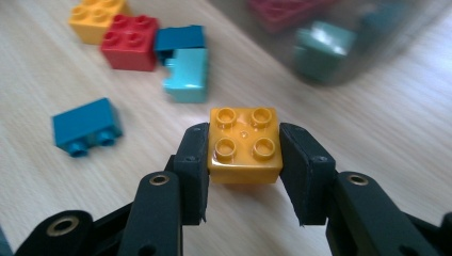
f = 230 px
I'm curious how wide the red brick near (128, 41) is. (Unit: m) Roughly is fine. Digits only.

0.03

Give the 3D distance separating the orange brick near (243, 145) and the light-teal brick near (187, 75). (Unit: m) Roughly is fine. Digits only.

0.07

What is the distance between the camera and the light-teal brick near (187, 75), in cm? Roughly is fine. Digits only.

14

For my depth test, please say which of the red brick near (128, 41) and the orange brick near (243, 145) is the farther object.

red brick

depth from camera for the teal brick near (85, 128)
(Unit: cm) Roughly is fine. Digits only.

12

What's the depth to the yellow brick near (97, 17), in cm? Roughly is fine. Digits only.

15

